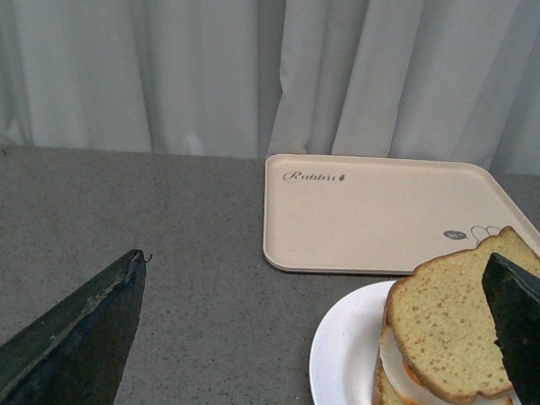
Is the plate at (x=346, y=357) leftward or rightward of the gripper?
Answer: right
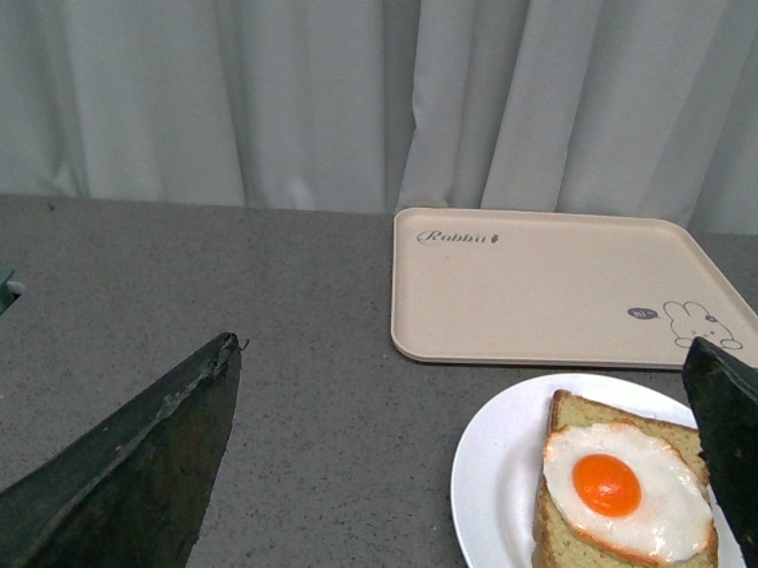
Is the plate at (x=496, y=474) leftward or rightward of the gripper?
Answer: right
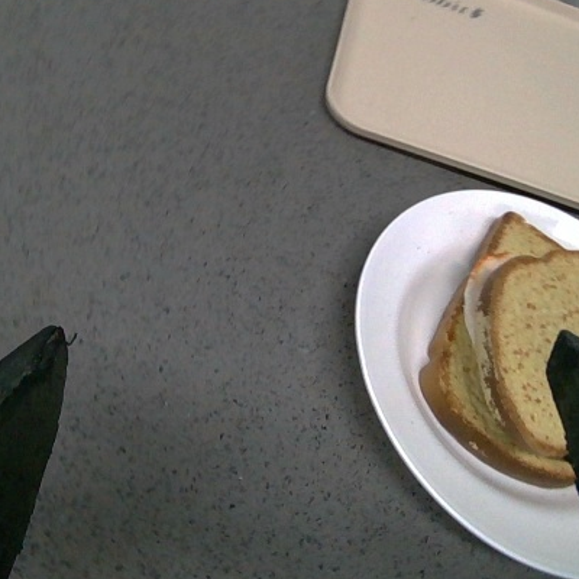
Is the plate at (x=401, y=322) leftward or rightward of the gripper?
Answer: right
